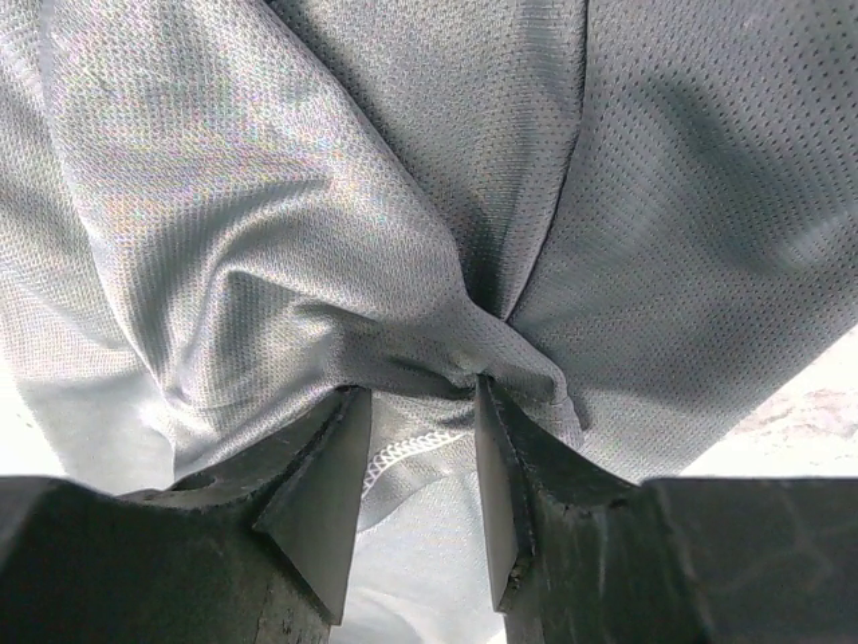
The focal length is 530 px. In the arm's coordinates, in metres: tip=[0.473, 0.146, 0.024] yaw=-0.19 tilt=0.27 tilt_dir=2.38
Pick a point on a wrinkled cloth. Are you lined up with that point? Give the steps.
Wrinkled cloth: at (587, 204)
Where the gripper would land: (421, 384)
Offset right in the picture ≈ 0.036 m
Offset up in the picture ≈ 0.057 m
Picture right, in the arm's axes = (cos(yaw), sin(yaw)) = (cos(-0.19), sin(-0.19)) = (0.982, -0.189)
Picture up, in the arm's axes = (-sin(yaw), cos(yaw)) = (0.189, 0.982)
Move = offset right × picture right + offset up × picture up = 0.036 × (0.982, -0.189) + 0.057 × (0.189, 0.982) = (0.046, 0.049) m
New position = tip + move = (0.473, 0.146) + (0.046, 0.049) = (0.519, 0.195) m
Distance to move = √(0.046² + 0.049²) = 0.067 m
Lined up (within 0.02 m)? 0.067 ≥ 0.02, so no
